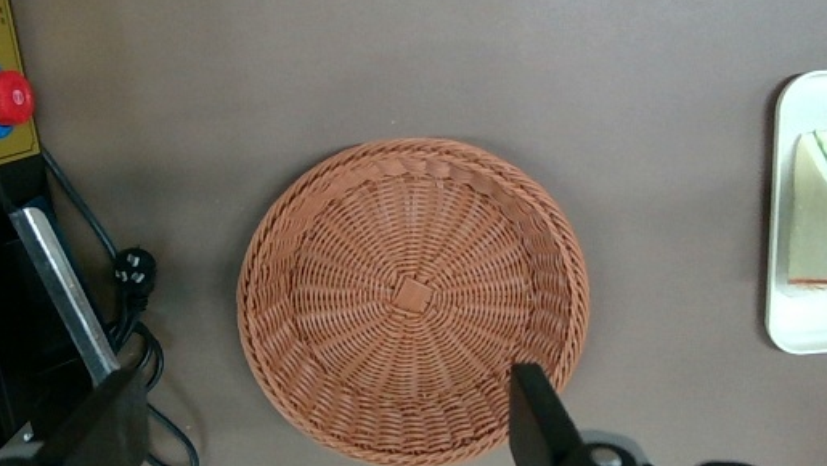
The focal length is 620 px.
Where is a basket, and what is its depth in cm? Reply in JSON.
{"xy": [413, 269], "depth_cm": 55.4}
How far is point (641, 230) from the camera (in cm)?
56.9
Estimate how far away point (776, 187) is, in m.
0.556
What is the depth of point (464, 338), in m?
0.568
